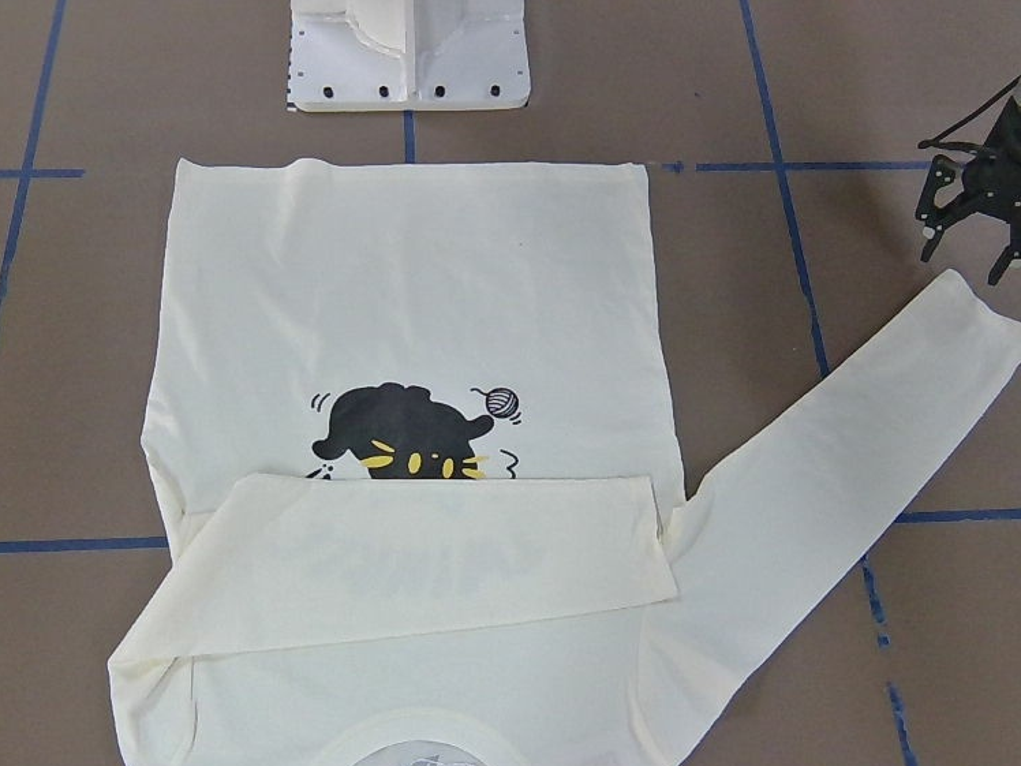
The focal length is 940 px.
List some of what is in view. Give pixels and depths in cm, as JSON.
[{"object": "cream long-sleeve cat shirt", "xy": [455, 578], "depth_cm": 81.2}]
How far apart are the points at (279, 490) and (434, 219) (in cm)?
33.2
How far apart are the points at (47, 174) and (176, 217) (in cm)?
15.1
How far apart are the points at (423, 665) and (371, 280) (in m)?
0.379
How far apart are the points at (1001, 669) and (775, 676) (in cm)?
19.8
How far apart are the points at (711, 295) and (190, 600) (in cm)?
57.6
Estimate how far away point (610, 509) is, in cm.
84.7
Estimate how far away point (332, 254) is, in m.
0.948
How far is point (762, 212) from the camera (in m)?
0.999
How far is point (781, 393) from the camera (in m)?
0.910
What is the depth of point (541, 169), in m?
1.001
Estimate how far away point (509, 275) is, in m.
0.947
